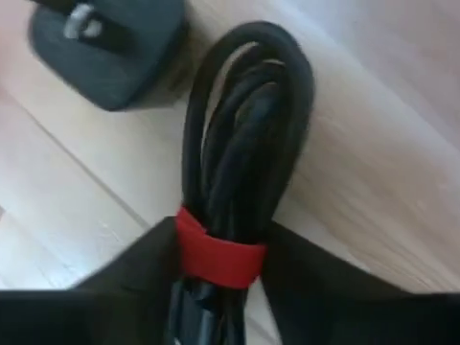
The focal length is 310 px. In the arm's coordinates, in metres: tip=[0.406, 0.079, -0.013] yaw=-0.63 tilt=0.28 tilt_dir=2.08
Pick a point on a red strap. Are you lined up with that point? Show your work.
Red strap: pixel (222, 262)
Spot straight below the gripper: (217, 227)
Offset right in the picture ≈ 0.004 m
Offset up in the picture ≈ -0.001 m
Picture right, in the arm's axes = (cos(yaw), sin(yaw)) = (cos(-0.63), sin(-0.63)) = (0.808, -0.589)
Picture up, in the arm's axes = (-sin(yaw), cos(yaw)) = (0.589, 0.808)
Move = offset right × picture right + offset up × picture up = 0.004 × (0.808, -0.589) + (-0.001) × (0.589, 0.808) = (0.003, -0.003) m
Goal = tip + move = (0.406, 0.079) + (0.003, -0.003) = (0.409, 0.076) m
Length of the move = √(0.003² + (-0.003)²) = 0.004 m
Lined up (within 0.02 m)? 0.004 < 0.02, so yes
